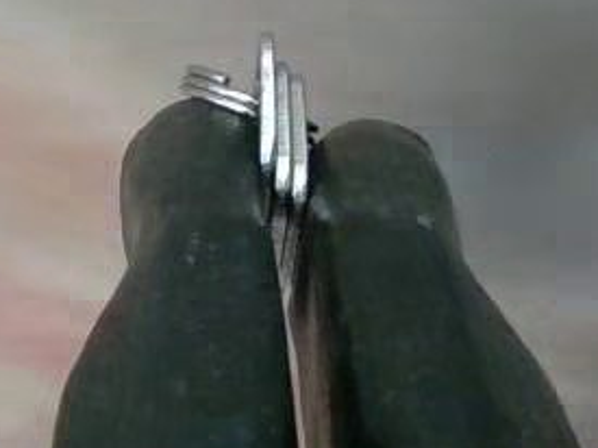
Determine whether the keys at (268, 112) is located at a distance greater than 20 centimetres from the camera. no
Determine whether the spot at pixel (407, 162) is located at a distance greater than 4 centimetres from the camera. yes
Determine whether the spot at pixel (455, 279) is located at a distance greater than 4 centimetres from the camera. yes
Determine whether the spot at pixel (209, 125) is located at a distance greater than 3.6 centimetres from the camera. yes
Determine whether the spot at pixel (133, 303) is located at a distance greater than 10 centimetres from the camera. no
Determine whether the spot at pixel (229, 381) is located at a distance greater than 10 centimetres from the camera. no
